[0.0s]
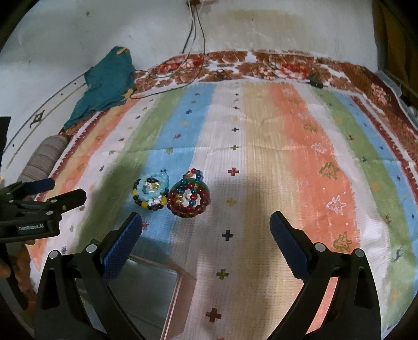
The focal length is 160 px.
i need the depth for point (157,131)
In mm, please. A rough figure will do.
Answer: approximately 417 mm
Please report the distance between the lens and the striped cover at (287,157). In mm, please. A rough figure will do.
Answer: approximately 280 mm
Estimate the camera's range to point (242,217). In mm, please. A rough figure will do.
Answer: approximately 225 mm
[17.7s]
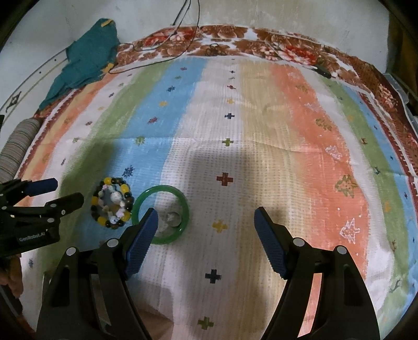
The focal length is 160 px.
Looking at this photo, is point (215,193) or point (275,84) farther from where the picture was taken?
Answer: point (275,84)
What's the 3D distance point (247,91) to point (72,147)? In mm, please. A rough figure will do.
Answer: approximately 405 mm
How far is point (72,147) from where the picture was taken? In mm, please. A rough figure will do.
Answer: approximately 255 mm
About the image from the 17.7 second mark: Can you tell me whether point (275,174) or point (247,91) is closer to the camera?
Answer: point (275,174)
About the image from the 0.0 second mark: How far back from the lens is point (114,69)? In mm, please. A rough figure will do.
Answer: approximately 732 mm
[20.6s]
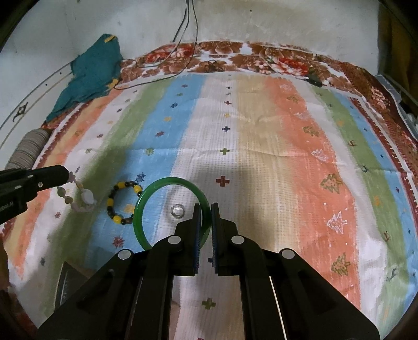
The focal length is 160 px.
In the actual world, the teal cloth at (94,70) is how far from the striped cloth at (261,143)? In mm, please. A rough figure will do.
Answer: approximately 884 mm
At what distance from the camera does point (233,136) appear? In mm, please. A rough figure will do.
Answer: approximately 294 mm
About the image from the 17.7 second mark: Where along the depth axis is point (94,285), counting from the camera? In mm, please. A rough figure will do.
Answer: approximately 125 mm
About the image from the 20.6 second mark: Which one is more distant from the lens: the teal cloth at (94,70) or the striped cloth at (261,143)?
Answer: the teal cloth
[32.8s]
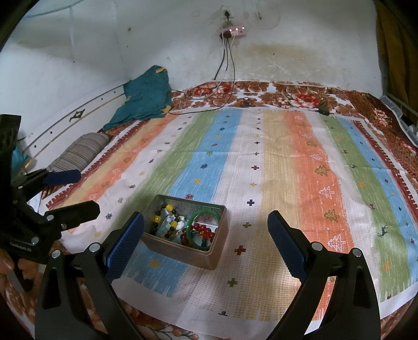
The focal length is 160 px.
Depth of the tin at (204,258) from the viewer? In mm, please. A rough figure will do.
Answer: approximately 198 mm
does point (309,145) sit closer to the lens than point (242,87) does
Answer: yes
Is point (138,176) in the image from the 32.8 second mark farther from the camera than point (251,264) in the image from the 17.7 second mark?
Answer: yes
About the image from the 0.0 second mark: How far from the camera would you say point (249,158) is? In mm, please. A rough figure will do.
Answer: approximately 293 mm
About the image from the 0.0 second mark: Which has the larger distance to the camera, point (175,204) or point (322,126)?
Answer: point (322,126)
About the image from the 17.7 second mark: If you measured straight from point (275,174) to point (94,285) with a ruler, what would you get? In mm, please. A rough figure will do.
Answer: approximately 279 mm
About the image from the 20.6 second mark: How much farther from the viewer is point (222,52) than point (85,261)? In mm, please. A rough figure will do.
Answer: approximately 453 mm
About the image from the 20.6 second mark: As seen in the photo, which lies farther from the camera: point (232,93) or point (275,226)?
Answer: point (232,93)
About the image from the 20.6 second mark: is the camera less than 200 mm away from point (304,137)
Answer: no
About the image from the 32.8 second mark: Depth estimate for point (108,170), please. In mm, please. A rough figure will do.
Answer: approximately 524 mm
